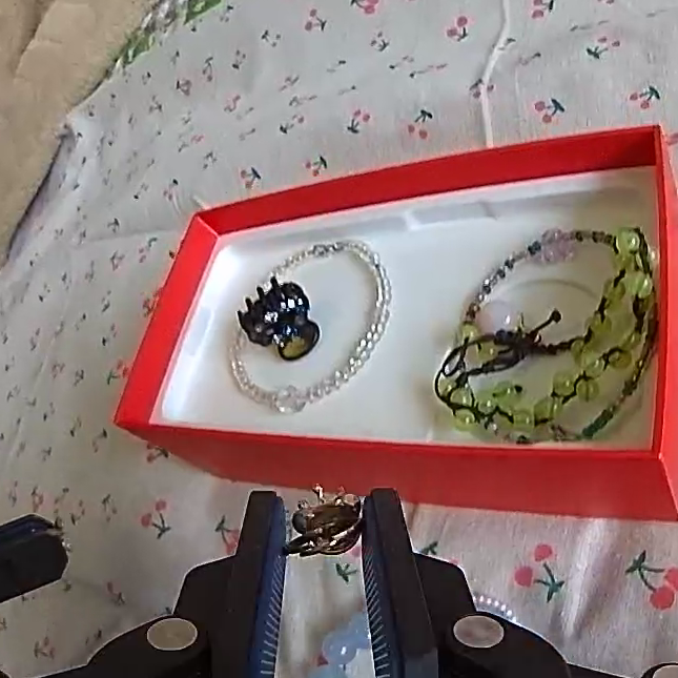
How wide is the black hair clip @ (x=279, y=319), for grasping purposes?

2.3 cm

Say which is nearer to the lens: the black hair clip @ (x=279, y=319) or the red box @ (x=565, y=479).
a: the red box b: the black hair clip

a: the red box

